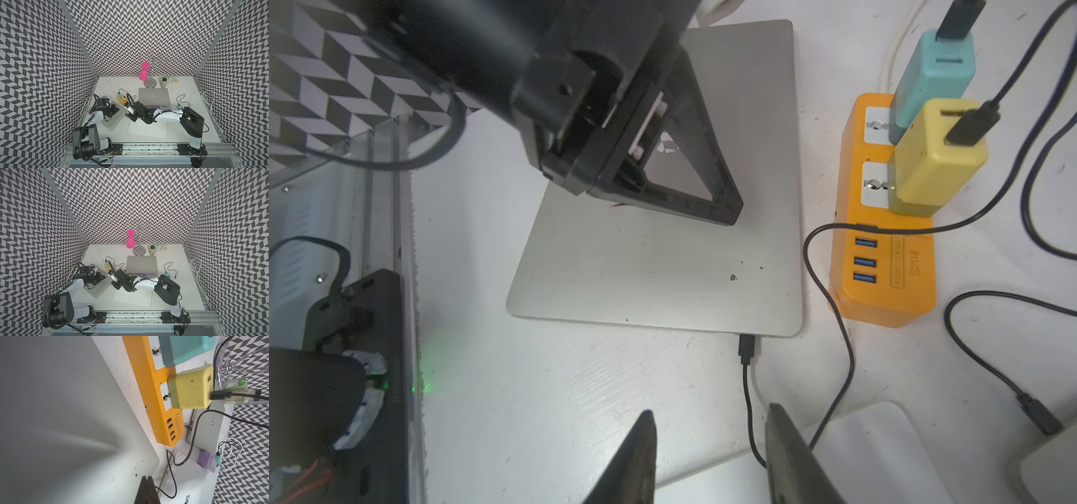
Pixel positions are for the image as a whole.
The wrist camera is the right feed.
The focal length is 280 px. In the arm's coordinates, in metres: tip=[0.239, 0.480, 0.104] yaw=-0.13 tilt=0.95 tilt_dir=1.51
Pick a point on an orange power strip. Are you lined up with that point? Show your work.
Orange power strip: at (890, 301)
Where the gripper would land if it went straight down: (698, 419)
Error right in the picture ≈ 0.109 m
Error up in the picture ≈ 0.055 m
Picture right, in the arm's axes = (cos(yaw), sin(yaw)) = (cos(-0.13), sin(-0.13)) = (0.992, -0.130)
Picture up, in the arm's axes = (-sin(yaw), cos(yaw)) = (0.130, 0.992)
Move = error right × picture right + error up × picture up = 0.109 × (0.992, -0.130) + 0.055 × (0.130, 0.992) = (0.115, 0.040) m
New position = tip + move = (0.239, 0.480) + (0.115, 0.040) = (0.354, 0.520) m
Distance to move = √(0.115² + 0.040²) = 0.122 m
Lined up (within 0.02 m)? 0.122 ≥ 0.02, so no
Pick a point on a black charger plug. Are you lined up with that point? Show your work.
Black charger plug: at (747, 347)
Where the gripper would land if it went straight down: (698, 419)
Error right in the picture ≈ 0.032 m
Error up in the picture ≈ 0.038 m
Picture right, in the arm's axes = (cos(yaw), sin(yaw)) = (cos(-0.13), sin(-0.13)) = (0.992, -0.130)
Picture up, in the arm's axes = (-sin(yaw), cos(yaw)) = (0.130, 0.992)
Move = error right × picture right + error up × picture up = 0.032 × (0.992, -0.130) + 0.038 × (0.130, 0.992) = (0.037, 0.034) m
New position = tip + move = (0.239, 0.480) + (0.037, 0.034) = (0.276, 0.514) m
Distance to move = √(0.037² + 0.034²) = 0.050 m
Lined up (within 0.02 m)? 0.050 ≥ 0.02, so no
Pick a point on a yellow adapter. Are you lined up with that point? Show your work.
Yellow adapter: at (937, 161)
Where the gripper would land if it went straight down: (698, 419)
Error right in the picture ≈ 0.123 m
Error up in the picture ≈ 0.104 m
Picture right, in the arm's axes = (cos(yaw), sin(yaw)) = (cos(-0.13), sin(-0.13)) = (0.992, -0.130)
Picture up, in the arm's axes = (-sin(yaw), cos(yaw)) = (0.130, 0.992)
Move = error right × picture right + error up × picture up = 0.123 × (0.992, -0.130) + 0.104 × (0.130, 0.992) = (0.136, 0.087) m
New position = tip + move = (0.239, 0.480) + (0.136, 0.087) = (0.375, 0.567) m
Distance to move = √(0.136² + 0.087²) = 0.161 m
Lined up (within 0.02 m)? 0.161 ≥ 0.02, so no
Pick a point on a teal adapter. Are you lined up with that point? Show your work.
Teal adapter: at (933, 74)
Where the gripper would land if it went straight down: (698, 419)
Error right in the picture ≈ 0.135 m
Error up in the picture ≈ 0.155 m
Picture right, in the arm's axes = (cos(yaw), sin(yaw)) = (cos(-0.13), sin(-0.13)) = (0.992, -0.130)
Picture up, in the arm's axes = (-sin(yaw), cos(yaw)) = (0.130, 0.992)
Move = error right × picture right + error up × picture up = 0.135 × (0.992, -0.130) + 0.155 × (0.130, 0.992) = (0.154, 0.136) m
New position = tip + move = (0.239, 0.480) + (0.154, 0.136) = (0.393, 0.616) m
Distance to move = √(0.154² + 0.136²) = 0.205 m
Lined up (within 0.02 m)? 0.205 ≥ 0.02, so no
